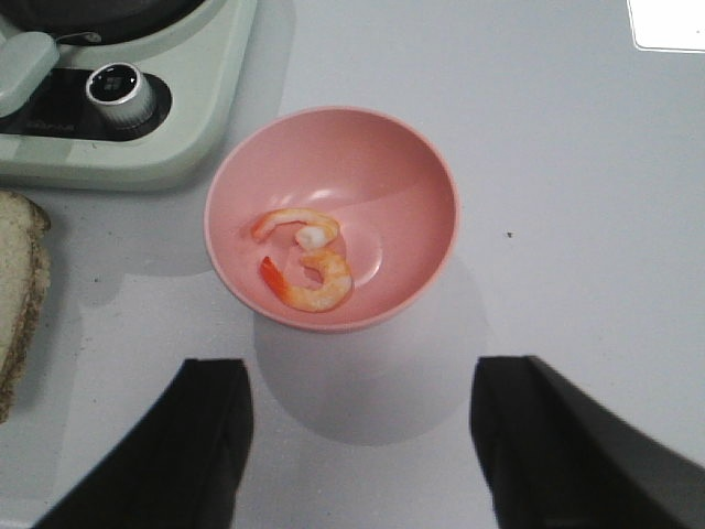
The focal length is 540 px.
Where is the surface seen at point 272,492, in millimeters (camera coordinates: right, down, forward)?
(-40, 125, 284)

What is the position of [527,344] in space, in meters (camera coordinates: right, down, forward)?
(0.101, 0.053, 0.310)

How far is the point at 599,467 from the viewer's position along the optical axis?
7.8 centimetres

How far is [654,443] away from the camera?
0.261 ft

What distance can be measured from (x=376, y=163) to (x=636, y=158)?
17.5cm

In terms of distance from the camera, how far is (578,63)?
15.65 inches

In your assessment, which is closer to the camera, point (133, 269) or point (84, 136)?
point (84, 136)

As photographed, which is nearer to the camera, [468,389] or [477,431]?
[477,431]

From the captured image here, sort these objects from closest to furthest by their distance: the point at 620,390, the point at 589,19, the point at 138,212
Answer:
the point at 620,390 → the point at 138,212 → the point at 589,19

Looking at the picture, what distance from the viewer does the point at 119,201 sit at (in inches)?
14.42

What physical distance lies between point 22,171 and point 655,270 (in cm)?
37.8

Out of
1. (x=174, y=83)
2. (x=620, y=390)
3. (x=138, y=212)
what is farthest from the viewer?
(x=138, y=212)

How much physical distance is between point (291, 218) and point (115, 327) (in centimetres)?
12.4

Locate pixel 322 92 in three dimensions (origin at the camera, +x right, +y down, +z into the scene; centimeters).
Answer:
(-2.0, -11.7, 39.8)

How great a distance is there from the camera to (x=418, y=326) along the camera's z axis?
0.318 meters

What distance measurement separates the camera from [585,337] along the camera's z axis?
31.0 cm

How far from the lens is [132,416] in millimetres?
304

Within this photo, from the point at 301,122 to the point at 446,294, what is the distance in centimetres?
13.3

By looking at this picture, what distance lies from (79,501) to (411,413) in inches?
9.46

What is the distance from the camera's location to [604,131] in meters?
0.370

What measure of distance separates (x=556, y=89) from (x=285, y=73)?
0.646ft

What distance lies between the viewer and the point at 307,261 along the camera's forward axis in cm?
32.2

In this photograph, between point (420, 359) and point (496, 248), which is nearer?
point (420, 359)
